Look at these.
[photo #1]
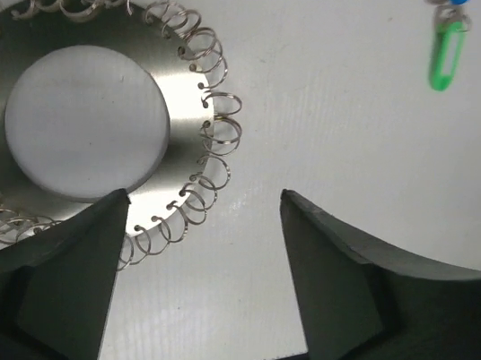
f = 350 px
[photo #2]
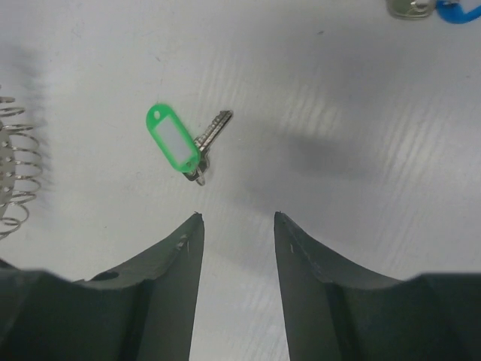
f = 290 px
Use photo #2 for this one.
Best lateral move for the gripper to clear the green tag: right.
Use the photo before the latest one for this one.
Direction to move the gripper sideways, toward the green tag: right.
